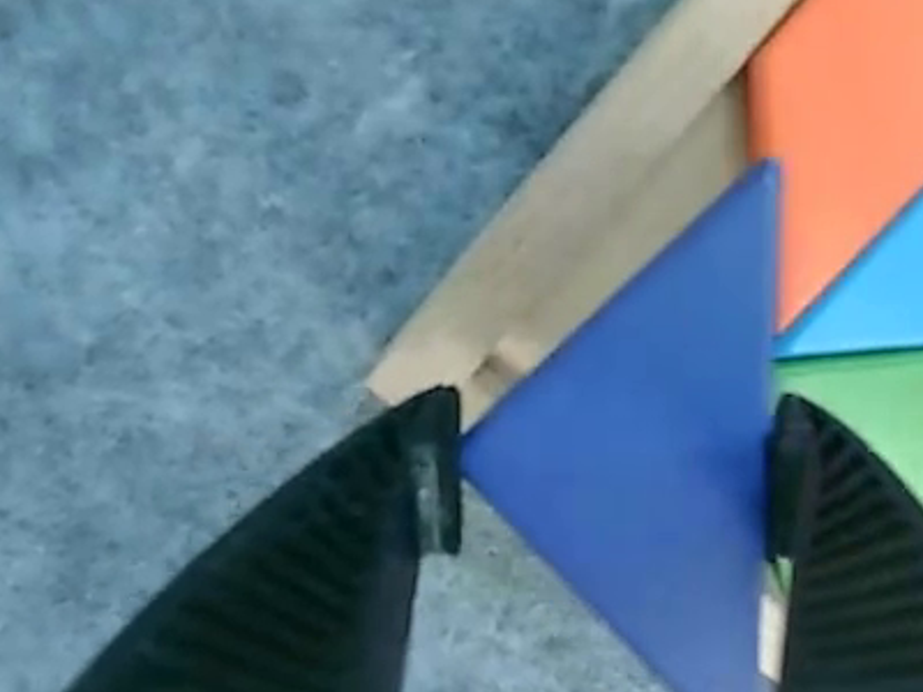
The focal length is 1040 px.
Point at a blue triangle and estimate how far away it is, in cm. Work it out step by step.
Position in the image: (619, 455)
Edge pixels: (464, 447), (762, 456)
Span in pixels = sqrt((762 - 464)^2 + (456 - 447)^2) = 298 px
Actual span ≈ 3.2 cm
Depth = focal length * actual span / span in pixels = 1040 * 3.2 / 298 = 11.2 cm
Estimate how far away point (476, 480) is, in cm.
11.3
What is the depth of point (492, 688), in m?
0.158
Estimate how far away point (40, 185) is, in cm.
13.4
